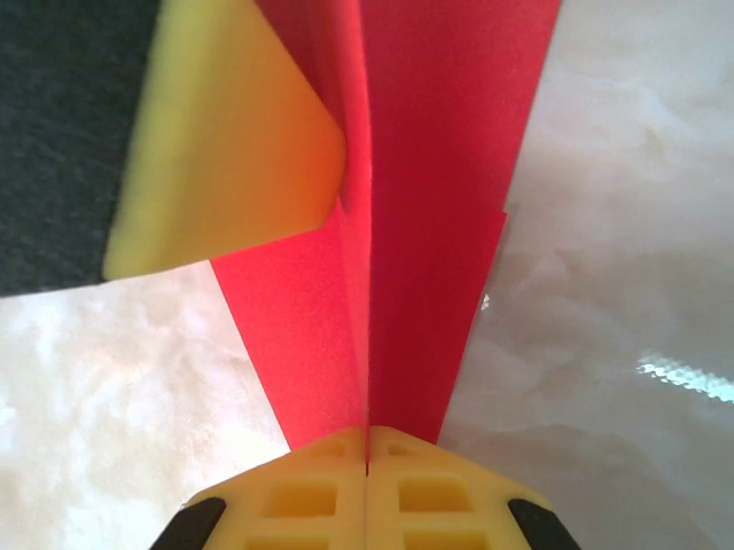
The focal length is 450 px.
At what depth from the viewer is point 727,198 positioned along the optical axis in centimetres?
7.7

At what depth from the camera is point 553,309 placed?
8.6 centimetres

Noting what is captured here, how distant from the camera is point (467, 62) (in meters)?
0.09

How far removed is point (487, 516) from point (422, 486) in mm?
14

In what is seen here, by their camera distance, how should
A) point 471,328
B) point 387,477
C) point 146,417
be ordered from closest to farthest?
point 387,477, point 471,328, point 146,417

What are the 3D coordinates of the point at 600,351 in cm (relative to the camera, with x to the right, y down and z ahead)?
(4.3, 1.3, 8.3)

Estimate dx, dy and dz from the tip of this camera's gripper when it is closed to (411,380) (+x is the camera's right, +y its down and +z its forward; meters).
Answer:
(0.009, -0.014, 0.001)

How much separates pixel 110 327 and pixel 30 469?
0.05 metres

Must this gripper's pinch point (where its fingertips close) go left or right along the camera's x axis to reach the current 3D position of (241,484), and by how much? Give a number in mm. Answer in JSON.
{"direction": "left", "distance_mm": 20}

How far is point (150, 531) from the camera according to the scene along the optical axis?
0.12m

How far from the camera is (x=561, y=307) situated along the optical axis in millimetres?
86

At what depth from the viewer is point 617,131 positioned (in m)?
0.08

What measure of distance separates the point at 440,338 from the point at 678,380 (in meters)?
0.04

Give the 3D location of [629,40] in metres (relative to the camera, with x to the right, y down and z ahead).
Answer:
(0.049, -0.045, 0.083)

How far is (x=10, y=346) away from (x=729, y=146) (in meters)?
0.19

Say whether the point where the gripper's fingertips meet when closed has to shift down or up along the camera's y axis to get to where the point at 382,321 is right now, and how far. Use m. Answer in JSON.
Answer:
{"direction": "up", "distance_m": 0.027}

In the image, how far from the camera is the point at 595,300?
8.4cm

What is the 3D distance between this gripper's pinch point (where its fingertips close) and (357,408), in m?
0.01

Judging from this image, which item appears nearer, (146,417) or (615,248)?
(615,248)

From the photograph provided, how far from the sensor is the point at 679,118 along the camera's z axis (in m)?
0.08

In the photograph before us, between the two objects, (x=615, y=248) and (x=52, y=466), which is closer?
(x=615, y=248)

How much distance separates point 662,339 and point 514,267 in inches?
1.13

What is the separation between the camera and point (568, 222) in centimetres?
8.6

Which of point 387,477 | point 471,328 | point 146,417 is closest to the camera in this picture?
point 387,477

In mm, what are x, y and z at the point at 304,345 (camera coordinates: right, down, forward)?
(-15, 15, 106)

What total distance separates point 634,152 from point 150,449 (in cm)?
13.3
